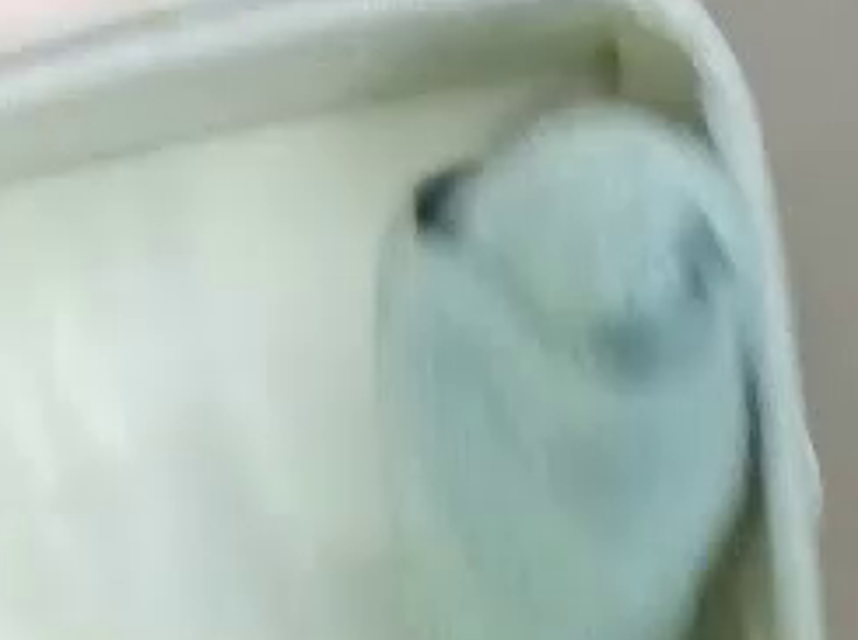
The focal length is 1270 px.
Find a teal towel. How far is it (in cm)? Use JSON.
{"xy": [572, 299], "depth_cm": 20.2}
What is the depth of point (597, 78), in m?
0.314
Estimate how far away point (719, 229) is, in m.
0.200
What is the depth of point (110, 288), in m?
0.353
